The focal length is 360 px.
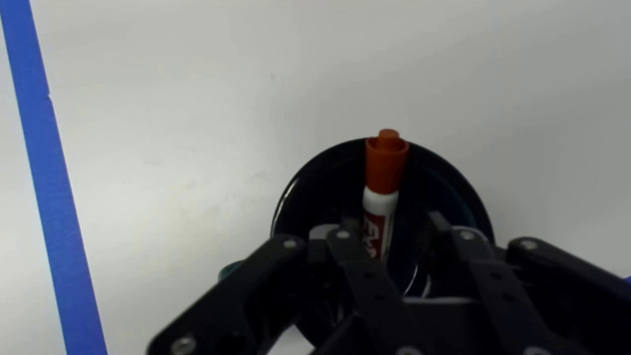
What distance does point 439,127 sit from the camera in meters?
0.279

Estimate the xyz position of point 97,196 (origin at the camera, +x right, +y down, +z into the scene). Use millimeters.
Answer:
(-157, 12, 259)

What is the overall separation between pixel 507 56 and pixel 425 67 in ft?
0.225

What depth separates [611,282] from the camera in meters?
0.101

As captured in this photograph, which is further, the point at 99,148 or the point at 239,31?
the point at 239,31

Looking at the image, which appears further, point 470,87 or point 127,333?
point 470,87

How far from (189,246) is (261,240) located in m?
0.050

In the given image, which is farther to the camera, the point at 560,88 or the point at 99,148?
the point at 560,88

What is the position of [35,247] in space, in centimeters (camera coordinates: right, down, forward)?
(-19.4, 4.7, 24.9)

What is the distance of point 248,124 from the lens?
276 millimetres

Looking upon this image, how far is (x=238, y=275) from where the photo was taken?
0.339 ft

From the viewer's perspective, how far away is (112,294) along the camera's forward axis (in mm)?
243

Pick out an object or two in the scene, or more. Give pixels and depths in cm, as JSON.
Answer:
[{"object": "dark red label", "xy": [377, 231], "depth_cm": 18.1}, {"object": "white collar", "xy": [379, 202], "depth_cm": 17.2}]

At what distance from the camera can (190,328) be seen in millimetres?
84

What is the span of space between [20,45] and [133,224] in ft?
0.577

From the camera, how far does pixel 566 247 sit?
25.9 cm

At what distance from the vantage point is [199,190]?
26.2cm
